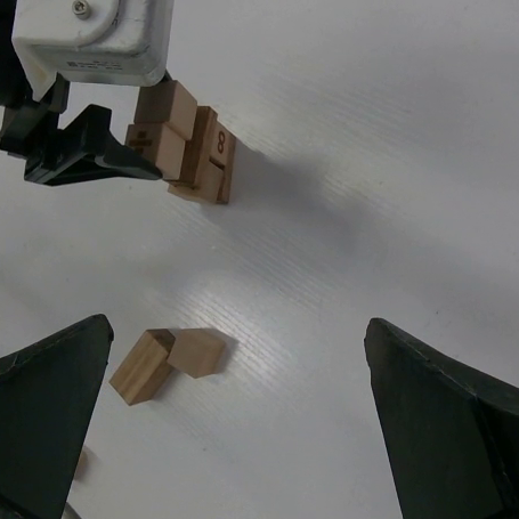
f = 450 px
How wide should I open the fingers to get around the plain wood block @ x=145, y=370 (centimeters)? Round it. 4 cm
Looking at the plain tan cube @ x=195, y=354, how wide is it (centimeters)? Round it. 4 cm
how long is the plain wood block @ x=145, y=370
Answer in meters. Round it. 0.07 m
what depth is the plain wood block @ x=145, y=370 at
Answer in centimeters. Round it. 37 cm
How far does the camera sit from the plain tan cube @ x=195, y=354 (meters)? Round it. 0.35 m
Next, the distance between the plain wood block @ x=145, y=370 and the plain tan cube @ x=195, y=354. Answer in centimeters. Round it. 5 cm
